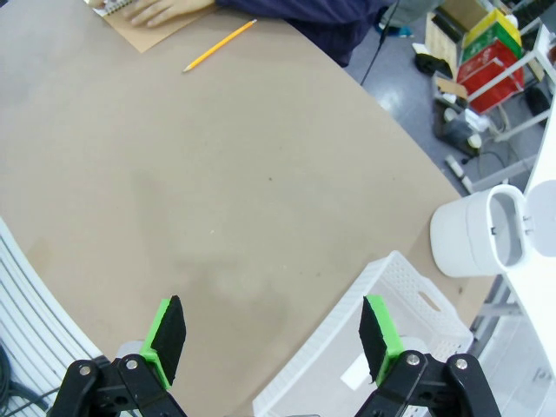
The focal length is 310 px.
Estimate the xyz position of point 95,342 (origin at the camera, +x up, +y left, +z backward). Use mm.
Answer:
(-171, 245, -349)

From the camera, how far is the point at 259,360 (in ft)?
1.30

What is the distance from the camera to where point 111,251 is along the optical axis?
1.243ft

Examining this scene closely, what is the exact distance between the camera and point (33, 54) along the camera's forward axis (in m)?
0.39

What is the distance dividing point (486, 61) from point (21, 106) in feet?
7.10

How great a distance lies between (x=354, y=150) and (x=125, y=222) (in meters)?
0.36

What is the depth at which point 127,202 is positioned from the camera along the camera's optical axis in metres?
0.40

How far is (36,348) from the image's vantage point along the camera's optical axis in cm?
42.7

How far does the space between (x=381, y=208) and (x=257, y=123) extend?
0.771ft

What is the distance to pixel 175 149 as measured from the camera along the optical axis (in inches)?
16.78

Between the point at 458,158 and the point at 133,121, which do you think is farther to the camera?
the point at 458,158

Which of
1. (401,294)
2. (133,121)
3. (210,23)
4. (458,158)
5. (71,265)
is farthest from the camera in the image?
(458,158)

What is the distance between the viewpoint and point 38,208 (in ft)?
1.19

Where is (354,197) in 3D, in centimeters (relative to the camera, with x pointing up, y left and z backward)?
(2.7, -11.7, -47.9)

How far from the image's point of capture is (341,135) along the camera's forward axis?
49.5 cm

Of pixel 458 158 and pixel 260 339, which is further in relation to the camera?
pixel 458 158

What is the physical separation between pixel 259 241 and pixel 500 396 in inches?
59.69
